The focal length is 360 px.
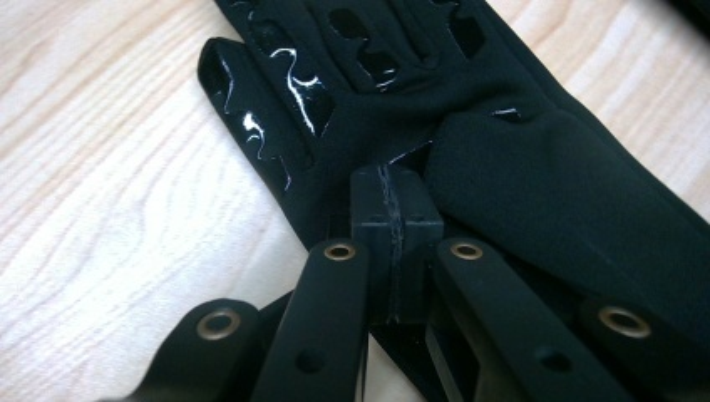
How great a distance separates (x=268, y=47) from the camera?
11.5 centimetres

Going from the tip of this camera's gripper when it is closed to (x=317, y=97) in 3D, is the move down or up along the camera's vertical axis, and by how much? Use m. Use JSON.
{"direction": "up", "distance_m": 0.034}

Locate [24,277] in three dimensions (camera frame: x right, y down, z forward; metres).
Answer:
(-0.097, 0.022, 0.106)

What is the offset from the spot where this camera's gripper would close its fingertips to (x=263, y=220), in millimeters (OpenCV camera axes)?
(-38, 4, 2)

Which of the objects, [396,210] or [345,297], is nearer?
[345,297]

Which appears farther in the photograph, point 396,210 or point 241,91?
point 241,91

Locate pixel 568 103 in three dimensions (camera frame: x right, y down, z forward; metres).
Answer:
(0.071, -0.033, 0.120)

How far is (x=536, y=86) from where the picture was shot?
124 mm

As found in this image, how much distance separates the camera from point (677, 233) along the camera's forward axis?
0.338 feet

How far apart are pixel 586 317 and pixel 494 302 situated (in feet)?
0.05

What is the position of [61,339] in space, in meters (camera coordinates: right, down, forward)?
(-0.083, 0.039, 0.102)

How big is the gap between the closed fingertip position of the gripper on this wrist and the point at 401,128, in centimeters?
2.5

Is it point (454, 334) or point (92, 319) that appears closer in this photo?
point (454, 334)

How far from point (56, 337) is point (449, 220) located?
11.7 cm

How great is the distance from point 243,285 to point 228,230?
0.02 metres

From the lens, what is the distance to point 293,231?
11.0cm

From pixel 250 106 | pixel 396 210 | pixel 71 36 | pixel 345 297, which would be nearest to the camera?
pixel 345 297

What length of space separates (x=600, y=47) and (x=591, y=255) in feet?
0.28

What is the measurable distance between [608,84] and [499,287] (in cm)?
11.0

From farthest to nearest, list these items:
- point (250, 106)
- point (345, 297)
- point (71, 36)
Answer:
point (71, 36), point (250, 106), point (345, 297)

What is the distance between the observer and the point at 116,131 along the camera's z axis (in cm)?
12.0

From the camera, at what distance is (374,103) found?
11.2 cm

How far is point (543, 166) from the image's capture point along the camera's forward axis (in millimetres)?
110

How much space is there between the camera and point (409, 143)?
4.49 inches

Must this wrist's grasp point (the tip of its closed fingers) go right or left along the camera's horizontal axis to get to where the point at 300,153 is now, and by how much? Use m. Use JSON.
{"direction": "left", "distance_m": 0.026}

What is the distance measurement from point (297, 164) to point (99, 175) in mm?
66

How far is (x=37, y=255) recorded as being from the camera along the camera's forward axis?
0.354ft
